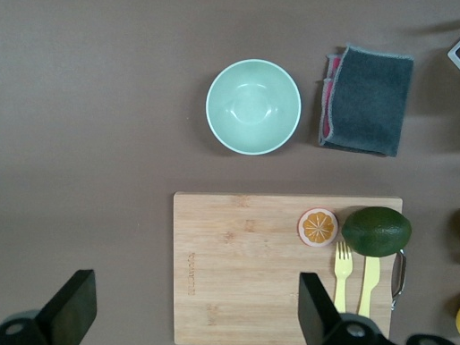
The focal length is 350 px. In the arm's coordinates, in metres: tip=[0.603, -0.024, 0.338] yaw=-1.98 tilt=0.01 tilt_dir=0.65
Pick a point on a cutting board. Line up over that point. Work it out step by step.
Cutting board: pixel (242, 256)
Spot straight below the gripper: (215, 170)
Error right in the image ≈ 0.037 m
Error up in the image ≈ -0.125 m
Image right, in the arm's axes = (cos(yaw), sin(yaw)) = (cos(-1.98), sin(-1.98)) = (-0.398, -0.917)
Image up, in the arm's axes = (-sin(yaw), cos(yaw)) = (0.917, -0.398)
Move = error right · image right + error up · image up = 0.037 · (-0.398, -0.917) + (-0.125) · (0.917, -0.398) = (-0.129, 0.016) m
New position = tip + move = (0.603, -0.024) + (-0.129, 0.016) = (0.474, -0.008) m
Distance to move = √((-0.129)² + 0.016²) = 0.130 m
Lined up to begin with (within 0.02 m)? 0.130 ≥ 0.02, so no
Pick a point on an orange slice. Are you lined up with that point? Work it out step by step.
Orange slice: pixel (317, 227)
Spot straight below the gripper: (215, 170)
Error right in the image ≈ 0.144 m
Error up in the image ≈ -0.081 m
Image right, in the arm's axes = (cos(yaw), sin(yaw)) = (cos(-1.98), sin(-1.98)) = (-0.398, -0.917)
Image up, in the arm's axes = (-sin(yaw), cos(yaw)) = (0.917, -0.398)
Move = error right · image right + error up · image up = 0.144 · (-0.398, -0.917) + (-0.081) · (0.917, -0.398) = (-0.132, -0.100) m
New position = tip + move = (0.603, -0.024) + (-0.132, -0.100) = (0.471, -0.124) m
Distance to move = √((-0.132)² + (-0.100)²) = 0.166 m
Lined up (within 0.02 m)? 0.166 ≥ 0.02, so no
